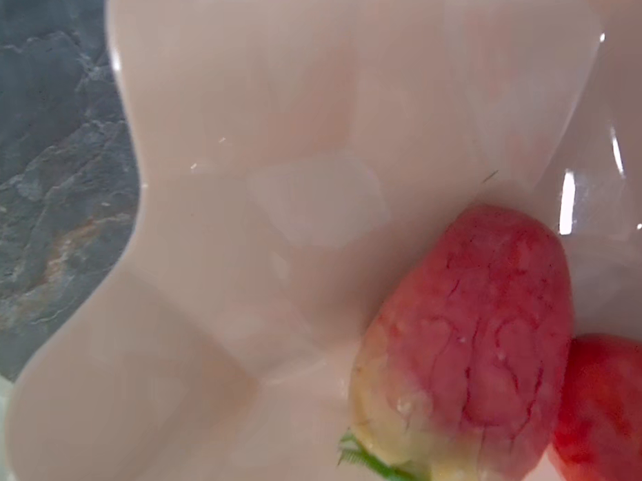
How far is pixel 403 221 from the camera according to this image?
0.429 feet

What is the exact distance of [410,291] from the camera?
116mm

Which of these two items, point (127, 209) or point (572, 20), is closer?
point (572, 20)

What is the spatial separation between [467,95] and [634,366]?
0.252 ft

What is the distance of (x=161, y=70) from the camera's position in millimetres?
101

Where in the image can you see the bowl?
(240,107)

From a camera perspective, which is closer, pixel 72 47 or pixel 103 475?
pixel 103 475

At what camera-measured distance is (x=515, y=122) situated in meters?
0.116

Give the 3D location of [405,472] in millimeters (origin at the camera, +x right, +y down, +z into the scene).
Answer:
(20, 52, 105)

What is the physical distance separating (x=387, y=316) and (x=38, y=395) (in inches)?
3.15

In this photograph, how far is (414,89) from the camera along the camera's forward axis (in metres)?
0.113

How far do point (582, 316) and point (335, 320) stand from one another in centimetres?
7.3

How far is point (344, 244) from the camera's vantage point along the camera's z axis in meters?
0.131

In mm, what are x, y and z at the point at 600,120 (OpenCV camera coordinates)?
(71, -28, 111)

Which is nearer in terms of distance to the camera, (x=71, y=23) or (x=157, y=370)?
(x=157, y=370)

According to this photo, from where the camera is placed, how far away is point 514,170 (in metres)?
0.122

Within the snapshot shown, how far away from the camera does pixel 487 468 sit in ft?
0.320

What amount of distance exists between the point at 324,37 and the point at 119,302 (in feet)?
0.240
